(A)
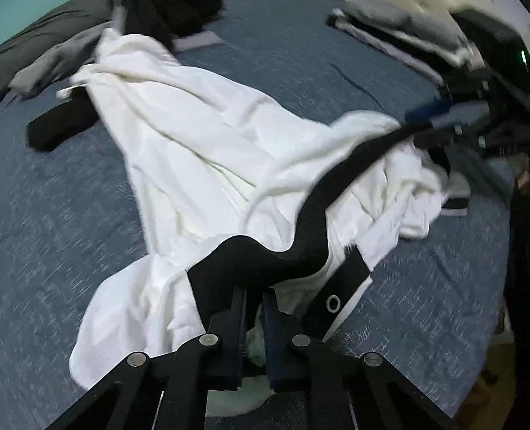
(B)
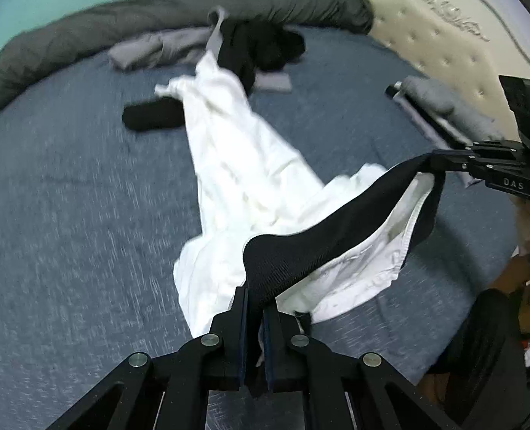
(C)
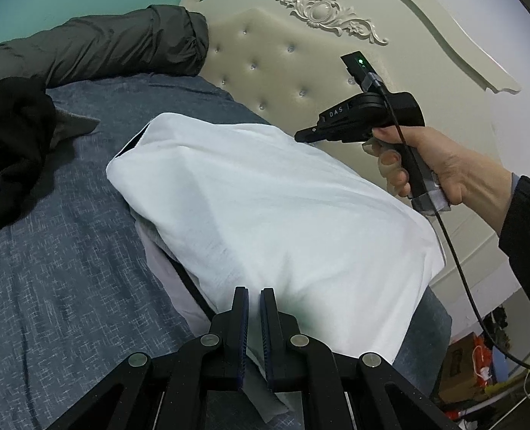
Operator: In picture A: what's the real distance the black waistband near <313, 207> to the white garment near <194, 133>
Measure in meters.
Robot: 0.128
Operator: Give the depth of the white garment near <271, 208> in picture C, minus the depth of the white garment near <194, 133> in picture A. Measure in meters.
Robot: -0.036
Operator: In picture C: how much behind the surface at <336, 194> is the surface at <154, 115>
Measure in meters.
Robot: 0.298
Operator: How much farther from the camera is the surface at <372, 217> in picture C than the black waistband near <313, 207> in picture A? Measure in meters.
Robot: 0.026
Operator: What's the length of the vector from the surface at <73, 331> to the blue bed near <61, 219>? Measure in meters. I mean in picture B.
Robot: 0.166
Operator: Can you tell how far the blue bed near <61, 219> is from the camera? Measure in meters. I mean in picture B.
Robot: 0.249
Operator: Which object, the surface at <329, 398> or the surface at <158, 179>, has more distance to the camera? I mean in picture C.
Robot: surface at <158, 179>
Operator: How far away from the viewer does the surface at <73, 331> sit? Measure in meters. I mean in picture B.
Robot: 0.184
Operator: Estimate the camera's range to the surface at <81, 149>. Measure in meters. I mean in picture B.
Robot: 0.318
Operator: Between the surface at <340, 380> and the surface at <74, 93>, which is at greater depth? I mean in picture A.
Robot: surface at <74, 93>
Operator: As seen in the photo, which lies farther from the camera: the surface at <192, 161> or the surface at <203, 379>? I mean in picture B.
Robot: surface at <192, 161>
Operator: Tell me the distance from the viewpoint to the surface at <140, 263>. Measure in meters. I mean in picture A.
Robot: 0.143
